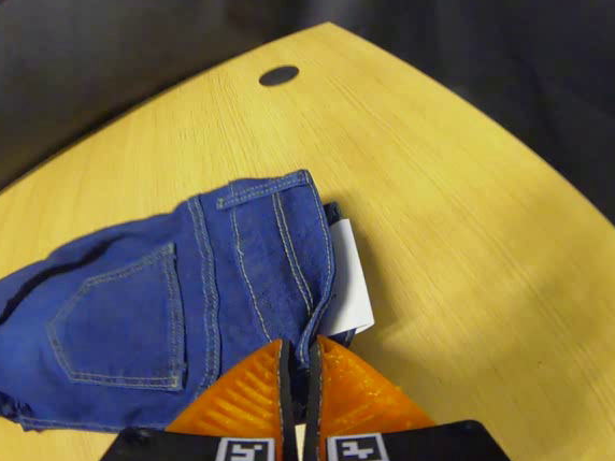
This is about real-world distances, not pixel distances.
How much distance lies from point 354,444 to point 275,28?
0.636 meters

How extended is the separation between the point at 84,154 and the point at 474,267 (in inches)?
21.89

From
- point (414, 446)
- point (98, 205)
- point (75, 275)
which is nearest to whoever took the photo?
point (414, 446)

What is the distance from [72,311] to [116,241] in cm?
7.8

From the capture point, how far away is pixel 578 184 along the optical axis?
0.634 m

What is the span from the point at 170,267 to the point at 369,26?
0.649 metres

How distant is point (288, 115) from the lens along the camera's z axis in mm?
375

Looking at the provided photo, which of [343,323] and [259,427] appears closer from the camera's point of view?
[259,427]

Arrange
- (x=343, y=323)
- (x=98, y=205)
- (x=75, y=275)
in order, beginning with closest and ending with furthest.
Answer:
(x=343, y=323) → (x=75, y=275) → (x=98, y=205)

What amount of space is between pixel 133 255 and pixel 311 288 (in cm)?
15.2

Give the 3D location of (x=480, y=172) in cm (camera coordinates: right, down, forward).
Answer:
(14.3, -5.1, 25.9)

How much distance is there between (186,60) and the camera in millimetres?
482

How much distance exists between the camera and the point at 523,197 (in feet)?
0.761

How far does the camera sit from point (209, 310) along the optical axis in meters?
0.210

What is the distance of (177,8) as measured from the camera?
0.398 meters

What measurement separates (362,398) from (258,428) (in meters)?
0.035

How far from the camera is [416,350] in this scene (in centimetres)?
18.9

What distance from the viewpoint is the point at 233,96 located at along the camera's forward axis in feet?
1.436

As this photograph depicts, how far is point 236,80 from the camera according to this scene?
1.531ft

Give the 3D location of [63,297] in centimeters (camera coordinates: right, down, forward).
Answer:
(-20.1, 6.9, 23.4)

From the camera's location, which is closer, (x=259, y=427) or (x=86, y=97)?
(x=259, y=427)

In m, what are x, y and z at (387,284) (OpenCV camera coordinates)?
(0.053, 0.041, 0.223)

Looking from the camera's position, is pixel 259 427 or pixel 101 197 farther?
pixel 101 197
